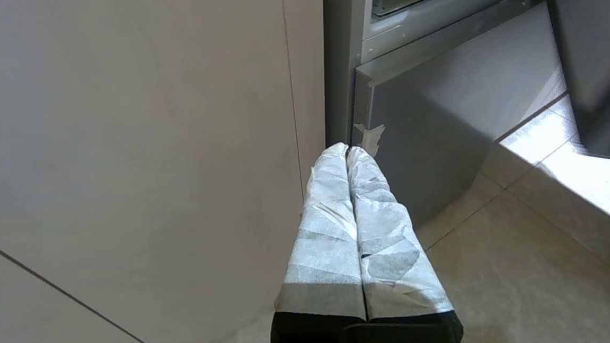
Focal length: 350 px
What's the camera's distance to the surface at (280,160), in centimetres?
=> About 66.7 cm.
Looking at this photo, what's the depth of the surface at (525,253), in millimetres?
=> Around 1215 mm.
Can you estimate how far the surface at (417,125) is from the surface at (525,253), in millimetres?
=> Roughly 832 mm in a straight line.
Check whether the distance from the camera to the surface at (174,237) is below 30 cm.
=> No.
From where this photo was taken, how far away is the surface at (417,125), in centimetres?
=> About 72.5 cm from the camera.
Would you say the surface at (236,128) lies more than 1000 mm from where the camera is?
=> No.
